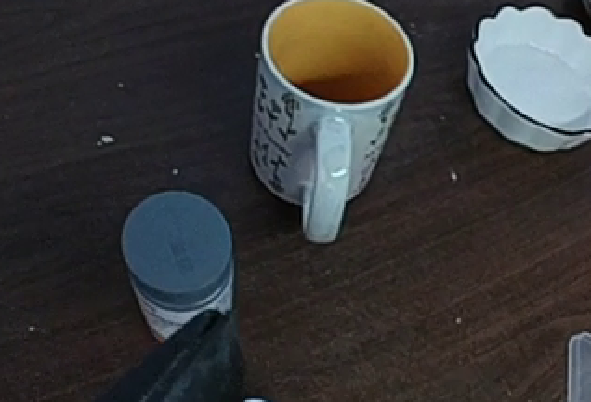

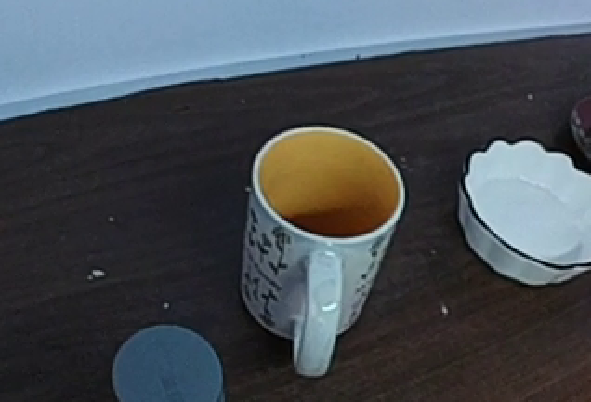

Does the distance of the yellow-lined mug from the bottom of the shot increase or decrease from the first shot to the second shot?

Decrease

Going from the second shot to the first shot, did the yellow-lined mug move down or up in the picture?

Up

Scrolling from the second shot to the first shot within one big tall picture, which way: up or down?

Down

